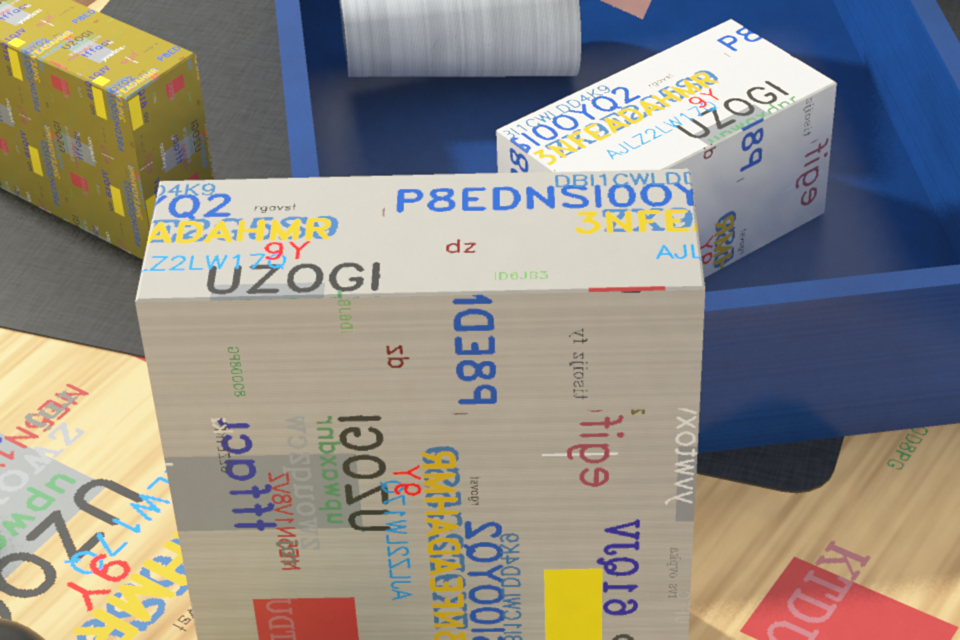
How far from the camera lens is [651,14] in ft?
3.55

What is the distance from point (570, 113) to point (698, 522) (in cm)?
19.2

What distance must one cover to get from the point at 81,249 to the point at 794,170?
32.5cm

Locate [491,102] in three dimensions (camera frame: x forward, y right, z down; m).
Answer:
(1.025, 0.006, -0.108)

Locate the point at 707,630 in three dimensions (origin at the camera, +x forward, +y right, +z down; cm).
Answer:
(76.7, 8.4, 11.5)

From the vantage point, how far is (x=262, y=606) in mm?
693

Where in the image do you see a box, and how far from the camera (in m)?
(430, 402), 0.632 m

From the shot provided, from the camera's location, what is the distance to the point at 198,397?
63.1cm

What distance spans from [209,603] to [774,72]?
36.9 cm

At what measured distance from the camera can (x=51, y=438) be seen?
0.86 meters

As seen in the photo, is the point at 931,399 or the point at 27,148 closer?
the point at 931,399

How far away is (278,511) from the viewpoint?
663 millimetres

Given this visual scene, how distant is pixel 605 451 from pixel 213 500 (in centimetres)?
12.6

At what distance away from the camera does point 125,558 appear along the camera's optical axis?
2.640 ft

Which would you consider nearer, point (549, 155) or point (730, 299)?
point (730, 299)

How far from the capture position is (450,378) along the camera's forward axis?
0.63 meters

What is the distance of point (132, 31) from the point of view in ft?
3.02

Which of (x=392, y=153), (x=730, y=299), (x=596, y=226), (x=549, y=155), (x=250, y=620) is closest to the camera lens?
(x=596, y=226)
